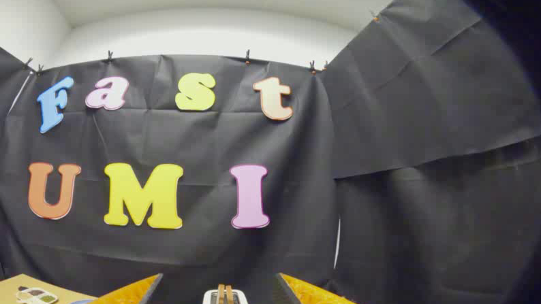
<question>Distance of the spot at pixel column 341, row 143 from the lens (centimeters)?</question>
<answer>Around 98.9 cm.</answer>
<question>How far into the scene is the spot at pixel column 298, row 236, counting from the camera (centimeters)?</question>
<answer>Around 87.9 cm.</answer>
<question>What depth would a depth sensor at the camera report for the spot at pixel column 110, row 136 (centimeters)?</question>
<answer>Around 81.2 cm.</answer>
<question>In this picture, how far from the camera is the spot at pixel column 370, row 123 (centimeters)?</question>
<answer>Around 80.7 cm.</answer>
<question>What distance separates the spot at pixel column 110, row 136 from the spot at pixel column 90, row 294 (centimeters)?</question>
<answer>Around 86.7 cm.</answer>
